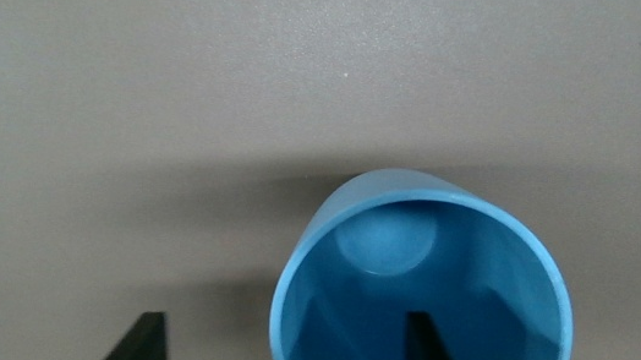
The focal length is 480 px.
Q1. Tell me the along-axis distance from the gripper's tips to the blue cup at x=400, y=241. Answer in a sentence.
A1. That'd be 6.5 cm.

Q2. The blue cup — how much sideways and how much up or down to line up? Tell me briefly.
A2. 5.1 cm right and 1.2 cm up, then it's aligned.

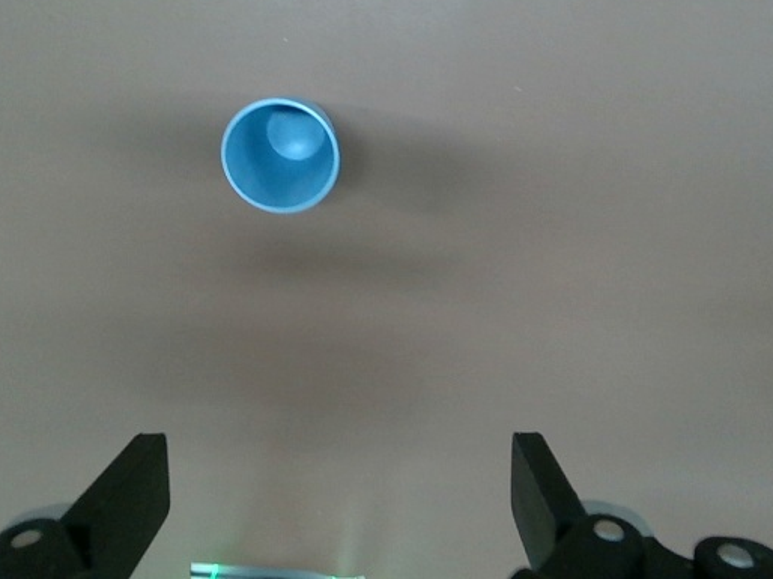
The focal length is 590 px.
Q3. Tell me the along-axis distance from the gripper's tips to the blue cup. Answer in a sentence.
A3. That'd be 34.3 cm.

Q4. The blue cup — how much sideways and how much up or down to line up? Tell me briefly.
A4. 7.6 cm left and 9.9 cm up, then it's aligned.

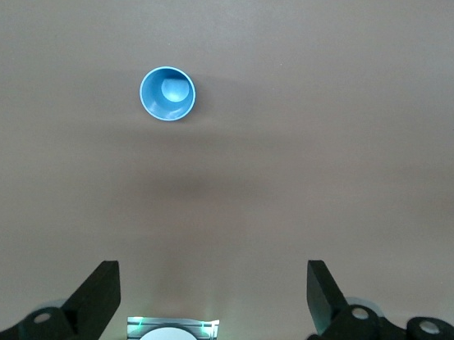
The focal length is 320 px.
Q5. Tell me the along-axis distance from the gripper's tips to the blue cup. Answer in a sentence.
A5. That'd be 40.8 cm.

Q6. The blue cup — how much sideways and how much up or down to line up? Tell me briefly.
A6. 10.8 cm left and 12.6 cm up, then it's aligned.

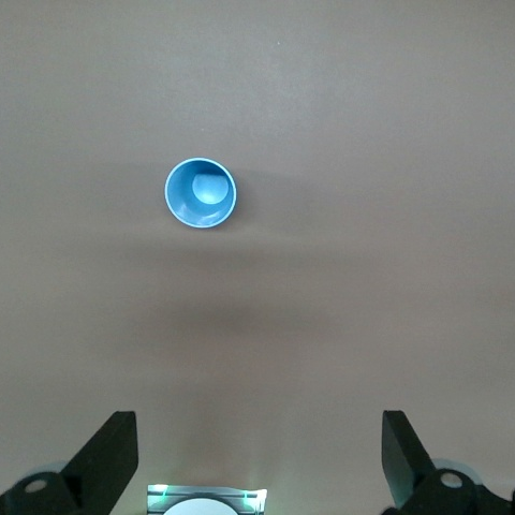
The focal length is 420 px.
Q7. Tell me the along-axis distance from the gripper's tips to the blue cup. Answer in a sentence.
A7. That'd be 41.5 cm.

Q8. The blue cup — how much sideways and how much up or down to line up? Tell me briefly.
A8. 11.0 cm left and 12.8 cm up, then it's aligned.

